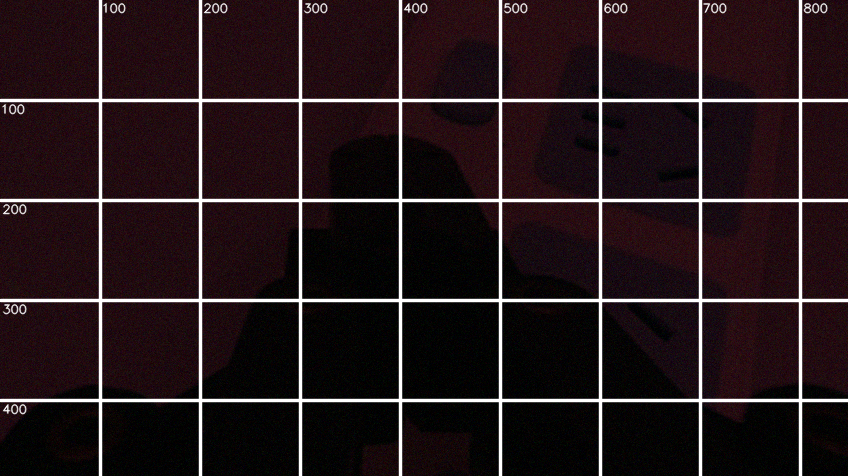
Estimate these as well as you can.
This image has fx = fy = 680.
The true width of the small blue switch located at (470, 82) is 1.1 centimetres.
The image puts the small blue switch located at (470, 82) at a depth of 12.9 centimetres.
